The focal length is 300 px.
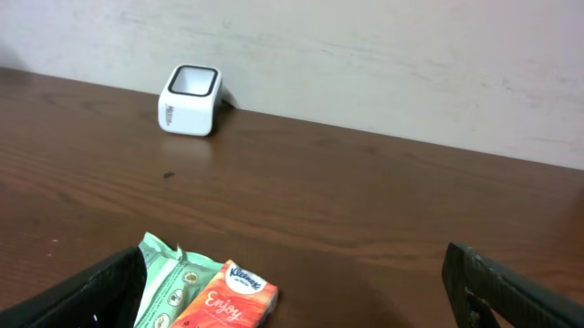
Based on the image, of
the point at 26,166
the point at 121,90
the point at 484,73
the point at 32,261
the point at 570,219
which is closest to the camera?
the point at 32,261

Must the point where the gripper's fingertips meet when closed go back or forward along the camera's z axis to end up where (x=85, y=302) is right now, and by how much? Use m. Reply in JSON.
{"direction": "back", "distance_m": 0.026}

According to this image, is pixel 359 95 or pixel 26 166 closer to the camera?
pixel 26 166

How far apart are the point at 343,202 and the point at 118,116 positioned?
16.51 inches

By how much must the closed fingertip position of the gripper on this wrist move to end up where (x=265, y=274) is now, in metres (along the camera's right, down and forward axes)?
(-0.023, 0.072, 0.187)

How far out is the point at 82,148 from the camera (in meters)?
0.425

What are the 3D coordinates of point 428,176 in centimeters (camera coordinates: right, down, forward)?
(22.5, 2.2, 47.8)

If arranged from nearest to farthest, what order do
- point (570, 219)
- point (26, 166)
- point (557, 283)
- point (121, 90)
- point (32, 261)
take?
point (32, 261) < point (557, 283) < point (26, 166) < point (570, 219) < point (121, 90)

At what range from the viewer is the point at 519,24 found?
466 mm

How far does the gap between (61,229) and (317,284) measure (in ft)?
0.857

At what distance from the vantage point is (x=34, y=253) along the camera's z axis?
26.9 cm

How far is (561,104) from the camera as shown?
20.20 inches

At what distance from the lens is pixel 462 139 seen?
0.572m

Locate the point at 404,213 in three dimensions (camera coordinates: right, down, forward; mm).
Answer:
(151, 67, 387)

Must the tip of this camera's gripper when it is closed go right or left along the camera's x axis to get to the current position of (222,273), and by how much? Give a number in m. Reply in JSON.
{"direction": "left", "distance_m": 0.054}

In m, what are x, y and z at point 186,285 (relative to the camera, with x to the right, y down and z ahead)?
(-0.079, 0.095, 0.227)

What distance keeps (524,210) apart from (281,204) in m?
0.355

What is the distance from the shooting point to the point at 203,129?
0.484 metres

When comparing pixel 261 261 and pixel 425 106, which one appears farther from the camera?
pixel 425 106

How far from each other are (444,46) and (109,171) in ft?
1.812

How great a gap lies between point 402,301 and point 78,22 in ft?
2.393

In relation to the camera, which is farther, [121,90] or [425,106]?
[121,90]

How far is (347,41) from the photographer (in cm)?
51.8

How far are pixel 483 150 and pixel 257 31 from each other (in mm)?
488

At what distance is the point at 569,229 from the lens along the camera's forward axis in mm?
402

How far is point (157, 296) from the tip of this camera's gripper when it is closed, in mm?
170

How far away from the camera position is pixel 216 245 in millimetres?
304
